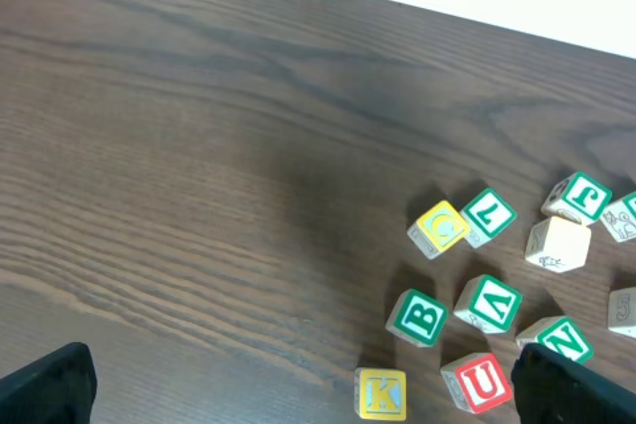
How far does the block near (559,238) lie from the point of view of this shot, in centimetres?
30.8 cm
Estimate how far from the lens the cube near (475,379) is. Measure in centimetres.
28.0 cm
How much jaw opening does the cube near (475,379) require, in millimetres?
38 mm
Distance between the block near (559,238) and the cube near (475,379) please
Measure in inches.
4.7 in
